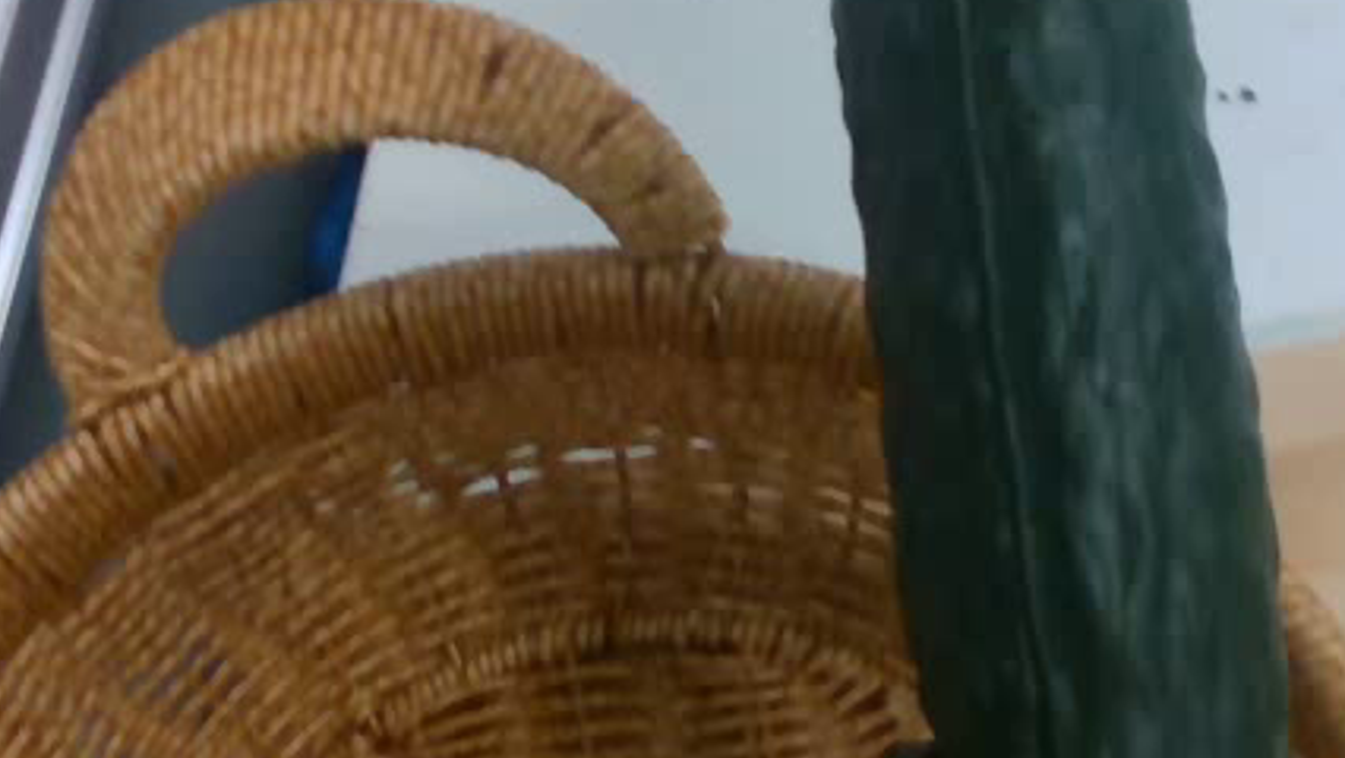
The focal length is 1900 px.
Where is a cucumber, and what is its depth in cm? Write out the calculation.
Position in the image: (1087, 570)
Opposite edges: (892, 464), (1259, 421)
Apparent span = √((1259 - 892)² + (464 - 421)²) = 370 px
Physical span ≈ 2.9 cm
Distance = focal length × physical span / apparent span = 1900 × 2.9 / 370 = 14.9 cm
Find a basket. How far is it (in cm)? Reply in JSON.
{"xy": [506, 541], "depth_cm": 35.6}
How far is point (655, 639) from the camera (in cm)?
35.6
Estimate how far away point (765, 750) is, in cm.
34.6
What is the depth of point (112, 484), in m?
0.31
